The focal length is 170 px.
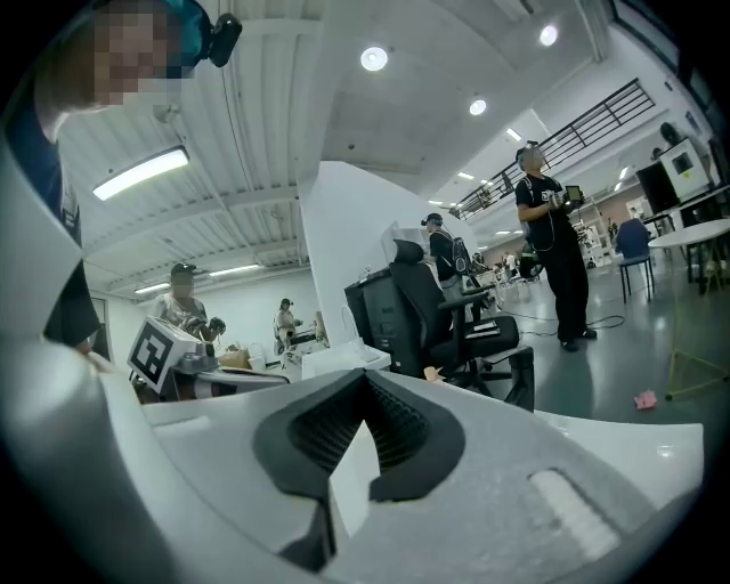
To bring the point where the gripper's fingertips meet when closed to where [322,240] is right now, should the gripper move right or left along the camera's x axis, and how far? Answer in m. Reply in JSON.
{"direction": "left", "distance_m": 0.432}

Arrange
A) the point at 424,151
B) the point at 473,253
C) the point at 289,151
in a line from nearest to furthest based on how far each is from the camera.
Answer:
the point at 289,151 → the point at 473,253 → the point at 424,151

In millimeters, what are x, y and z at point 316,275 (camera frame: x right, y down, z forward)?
(-471, -103, 1617)

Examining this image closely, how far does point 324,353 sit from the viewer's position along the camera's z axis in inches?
53.65

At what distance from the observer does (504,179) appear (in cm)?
389.9

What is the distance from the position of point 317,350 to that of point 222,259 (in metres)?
3.21

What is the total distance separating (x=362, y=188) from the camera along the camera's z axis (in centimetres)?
287.3

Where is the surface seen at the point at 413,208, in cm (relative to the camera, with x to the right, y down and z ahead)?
(94.6, -154.8, 319.5)

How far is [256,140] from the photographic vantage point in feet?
4.06

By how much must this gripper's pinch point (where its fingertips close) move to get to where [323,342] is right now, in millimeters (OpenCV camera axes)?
(-456, 566, 1704)

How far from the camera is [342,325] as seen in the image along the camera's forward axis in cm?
159.4

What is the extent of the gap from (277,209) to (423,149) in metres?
5.43

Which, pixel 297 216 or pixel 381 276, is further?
pixel 297 216

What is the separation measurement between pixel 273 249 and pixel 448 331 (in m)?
3.65

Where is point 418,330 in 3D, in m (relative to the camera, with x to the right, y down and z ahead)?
(0.401, 0.338, 1.272)

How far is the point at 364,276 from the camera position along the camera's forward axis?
152.6cm

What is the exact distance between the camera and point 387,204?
2.98 metres

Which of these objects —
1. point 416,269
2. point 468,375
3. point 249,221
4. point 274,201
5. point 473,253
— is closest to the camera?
point 468,375

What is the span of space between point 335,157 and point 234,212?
4.02 metres

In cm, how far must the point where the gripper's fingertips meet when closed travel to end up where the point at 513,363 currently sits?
28.3

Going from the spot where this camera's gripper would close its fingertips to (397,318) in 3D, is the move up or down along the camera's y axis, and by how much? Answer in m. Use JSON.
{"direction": "down", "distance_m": 0.195}

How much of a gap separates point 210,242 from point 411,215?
3924mm

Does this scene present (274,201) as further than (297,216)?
No

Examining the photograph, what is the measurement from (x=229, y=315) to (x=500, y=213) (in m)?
8.27

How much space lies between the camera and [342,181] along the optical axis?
2760 millimetres

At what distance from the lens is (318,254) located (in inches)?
65.14

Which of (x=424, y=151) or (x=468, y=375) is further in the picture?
(x=424, y=151)
